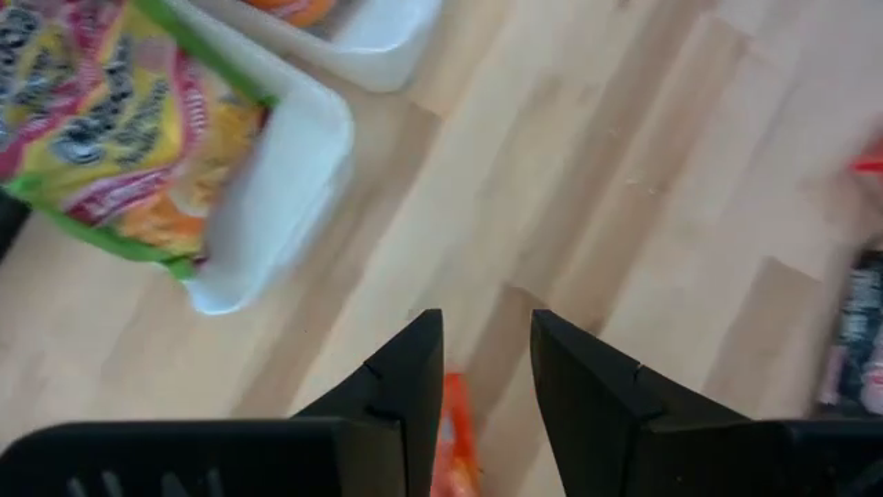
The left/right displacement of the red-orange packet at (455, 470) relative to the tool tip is 0.4 cm to the left.
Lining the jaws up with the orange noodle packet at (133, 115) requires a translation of 18.5 cm to the left and 4.3 cm up.
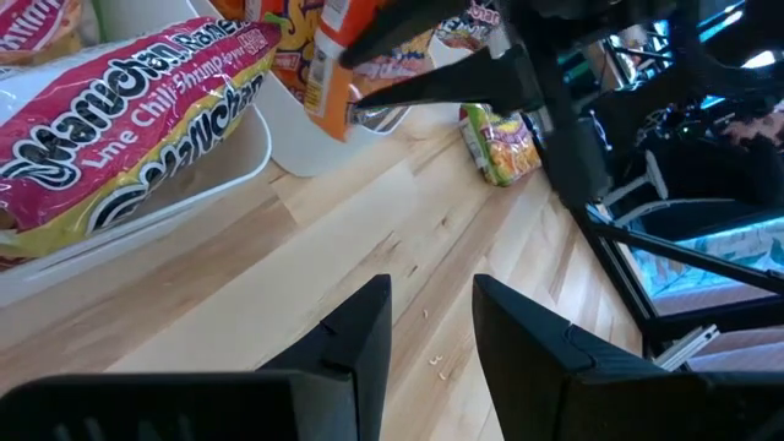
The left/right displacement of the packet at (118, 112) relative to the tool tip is 8.8 cm to the left.
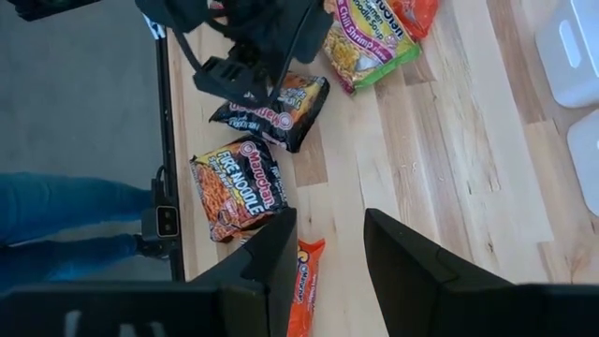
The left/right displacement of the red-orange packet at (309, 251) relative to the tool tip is 0.3 cm to the left.
